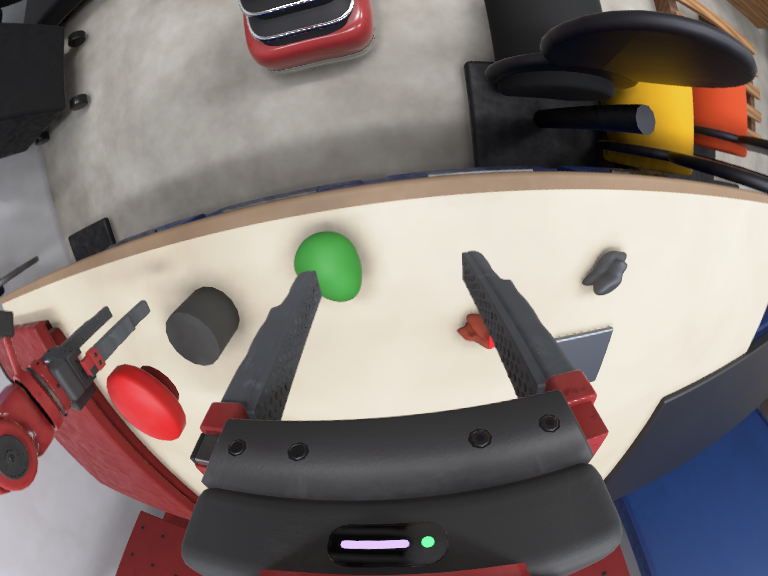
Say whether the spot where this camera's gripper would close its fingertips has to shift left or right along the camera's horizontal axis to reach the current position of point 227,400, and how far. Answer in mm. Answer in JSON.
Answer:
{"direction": "left", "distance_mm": 53}

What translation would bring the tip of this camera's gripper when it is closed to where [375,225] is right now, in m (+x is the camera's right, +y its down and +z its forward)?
(-0.013, -0.066, 0.183)

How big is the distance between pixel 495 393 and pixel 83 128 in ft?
7.393

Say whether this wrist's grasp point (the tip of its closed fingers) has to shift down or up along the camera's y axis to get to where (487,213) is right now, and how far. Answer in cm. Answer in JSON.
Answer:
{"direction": "up", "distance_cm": 8.2}

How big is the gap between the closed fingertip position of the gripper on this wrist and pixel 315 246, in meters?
0.159

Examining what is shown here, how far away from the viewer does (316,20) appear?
0.658m

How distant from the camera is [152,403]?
0.711 feet

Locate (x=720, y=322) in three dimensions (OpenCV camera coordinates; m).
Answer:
(0.874, 0.090, 0.431)

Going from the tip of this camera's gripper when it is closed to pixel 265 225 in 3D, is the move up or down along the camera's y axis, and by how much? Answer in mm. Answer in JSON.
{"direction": "up", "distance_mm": 70}

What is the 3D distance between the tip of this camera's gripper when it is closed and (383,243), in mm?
199

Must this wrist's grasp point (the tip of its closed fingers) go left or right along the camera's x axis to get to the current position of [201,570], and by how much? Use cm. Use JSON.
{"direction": "left", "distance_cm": 3.6}

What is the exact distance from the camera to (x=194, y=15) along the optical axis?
76.9cm

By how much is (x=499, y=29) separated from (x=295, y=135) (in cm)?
86.8

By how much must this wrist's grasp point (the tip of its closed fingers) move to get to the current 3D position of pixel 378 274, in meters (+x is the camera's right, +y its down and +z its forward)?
(-0.010, -0.009, 0.213)

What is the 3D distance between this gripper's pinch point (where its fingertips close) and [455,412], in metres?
0.114

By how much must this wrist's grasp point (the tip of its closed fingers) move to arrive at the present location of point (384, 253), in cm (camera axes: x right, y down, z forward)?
(-0.3, -3.4, 20.0)

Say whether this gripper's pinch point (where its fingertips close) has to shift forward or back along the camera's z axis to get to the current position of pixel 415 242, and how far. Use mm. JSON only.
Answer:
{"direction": "forward", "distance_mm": 193}

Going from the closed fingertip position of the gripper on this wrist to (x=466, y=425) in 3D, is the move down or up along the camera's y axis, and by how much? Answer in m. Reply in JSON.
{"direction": "down", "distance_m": 0.036}

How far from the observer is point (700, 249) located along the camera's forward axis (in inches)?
13.65

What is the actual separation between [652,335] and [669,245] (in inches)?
7.77
